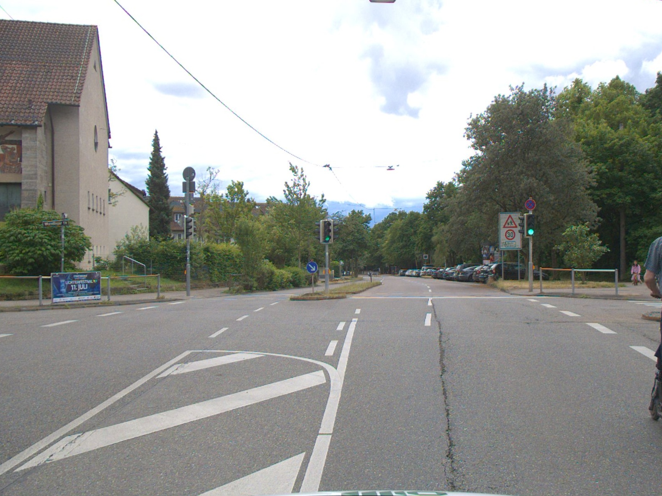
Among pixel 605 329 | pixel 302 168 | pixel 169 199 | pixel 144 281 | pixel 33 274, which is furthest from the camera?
pixel 169 199

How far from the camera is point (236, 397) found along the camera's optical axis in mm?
7022

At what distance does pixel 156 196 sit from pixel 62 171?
44.2 metres

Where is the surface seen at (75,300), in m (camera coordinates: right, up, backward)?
(-8.21, -1.60, -21.93)

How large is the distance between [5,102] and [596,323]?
30180mm

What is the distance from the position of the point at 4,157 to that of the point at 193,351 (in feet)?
87.1

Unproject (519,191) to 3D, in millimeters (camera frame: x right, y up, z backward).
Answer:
(9924, 2826, -34776)

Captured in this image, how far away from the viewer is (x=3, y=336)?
1234cm

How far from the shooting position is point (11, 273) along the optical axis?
80.1 feet

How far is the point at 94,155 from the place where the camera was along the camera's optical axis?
3886 centimetres

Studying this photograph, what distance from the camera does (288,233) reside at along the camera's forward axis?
5891cm

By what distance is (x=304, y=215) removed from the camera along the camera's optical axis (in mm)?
47780

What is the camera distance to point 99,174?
134 feet

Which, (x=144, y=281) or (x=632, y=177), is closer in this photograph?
(x=144, y=281)

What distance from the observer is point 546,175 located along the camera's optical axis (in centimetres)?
3611

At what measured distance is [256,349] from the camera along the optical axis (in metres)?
10.3

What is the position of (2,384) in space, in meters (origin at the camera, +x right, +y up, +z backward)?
(-3.84, -1.52, -8.00)

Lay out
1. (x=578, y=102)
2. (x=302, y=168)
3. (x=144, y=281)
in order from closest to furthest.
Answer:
(x=144, y=281), (x=302, y=168), (x=578, y=102)

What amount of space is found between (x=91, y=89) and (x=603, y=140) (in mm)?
31872

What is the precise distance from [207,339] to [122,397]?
446cm

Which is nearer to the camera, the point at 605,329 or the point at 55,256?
the point at 605,329

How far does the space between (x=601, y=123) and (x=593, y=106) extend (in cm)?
1033

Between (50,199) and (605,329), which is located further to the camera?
(50,199)
